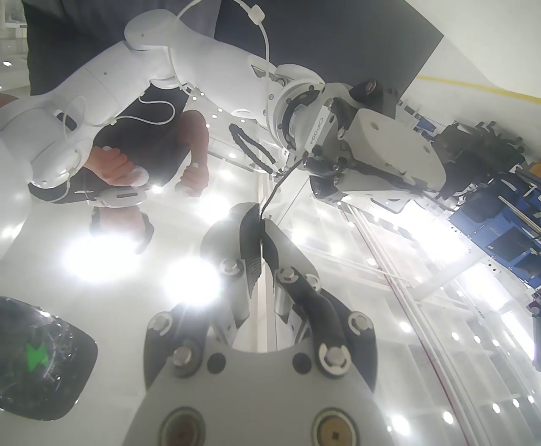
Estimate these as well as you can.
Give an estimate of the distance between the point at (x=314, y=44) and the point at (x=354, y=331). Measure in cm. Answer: Around 79.3 cm, point to point.
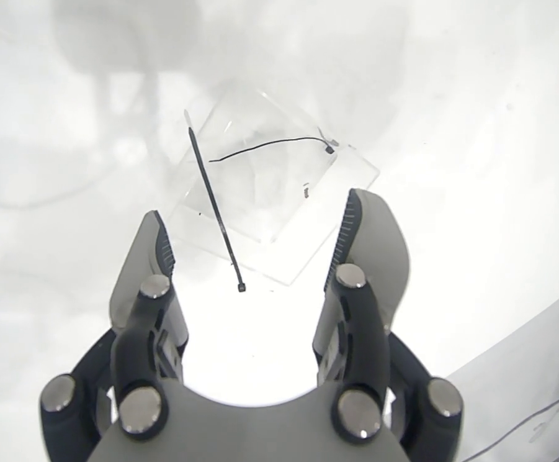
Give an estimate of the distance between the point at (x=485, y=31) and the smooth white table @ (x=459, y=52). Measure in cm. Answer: Around 2.4 cm, point to point.
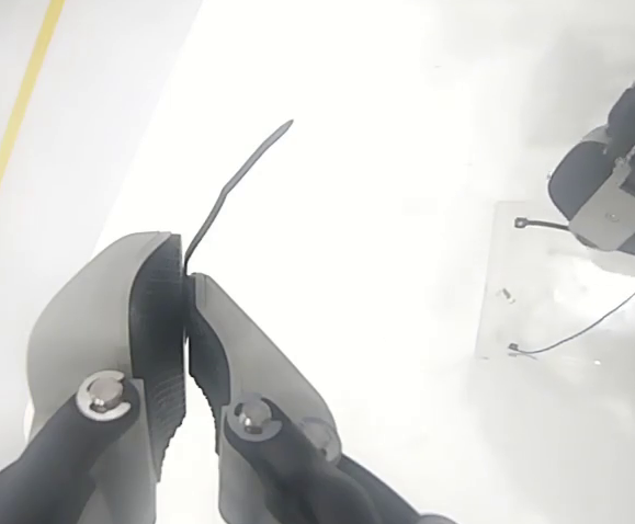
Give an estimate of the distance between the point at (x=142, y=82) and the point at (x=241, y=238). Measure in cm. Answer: Around 129.4 cm, point to point.
